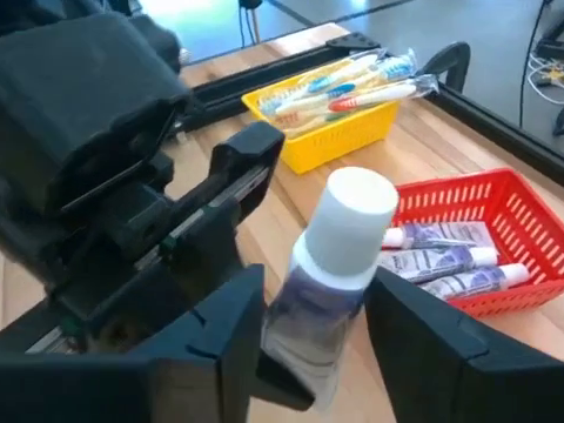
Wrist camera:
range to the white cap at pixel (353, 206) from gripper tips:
32 millimetres
